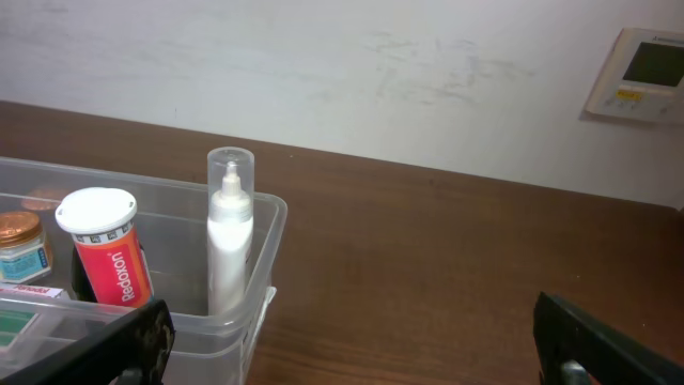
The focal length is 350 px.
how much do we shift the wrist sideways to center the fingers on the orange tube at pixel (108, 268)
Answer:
left 12.4 cm
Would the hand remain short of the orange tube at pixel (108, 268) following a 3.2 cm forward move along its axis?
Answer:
yes
